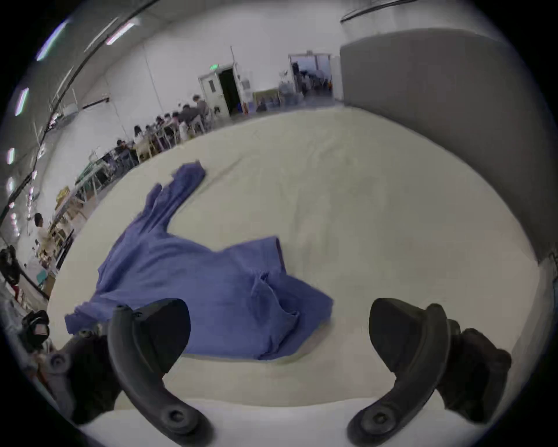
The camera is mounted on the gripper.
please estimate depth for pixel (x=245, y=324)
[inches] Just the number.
6.0
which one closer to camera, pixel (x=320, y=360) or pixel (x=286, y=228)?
pixel (x=320, y=360)
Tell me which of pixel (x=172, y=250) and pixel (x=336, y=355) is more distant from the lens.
pixel (x=172, y=250)
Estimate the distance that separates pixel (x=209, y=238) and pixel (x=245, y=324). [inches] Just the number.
6.3
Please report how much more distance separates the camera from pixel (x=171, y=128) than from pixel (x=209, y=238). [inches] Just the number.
140.0
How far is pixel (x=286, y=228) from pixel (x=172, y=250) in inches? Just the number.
7.8
